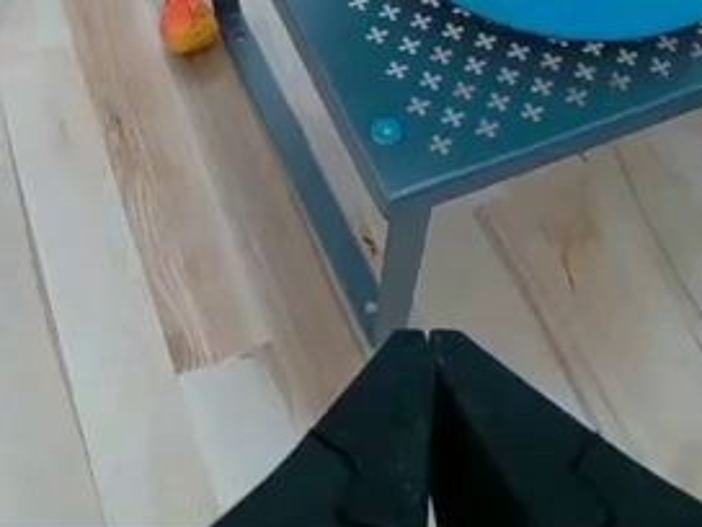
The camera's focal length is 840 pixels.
1. Tell me the distance from the viewpoint to the surface at [612, 81]. A rough figure will do.
I'd say 27 centimetres.
2. Can you measure the surface at [460, 401] to the surface at [612, 81]? A rough figure will do.
The distance is about 21 centimetres.
3. Find the depth of the surface at [692, 24]. A rough figure will do.
Close to 28 centimetres.
4. At what distance from the camera does the surface at [89, 396] appear? A rough figure will do.
About 36 centimetres from the camera.
5. What depth would a depth sensor at the camera report for the surface at [447, 145]? A rough figure will do.
It's 26 centimetres away.
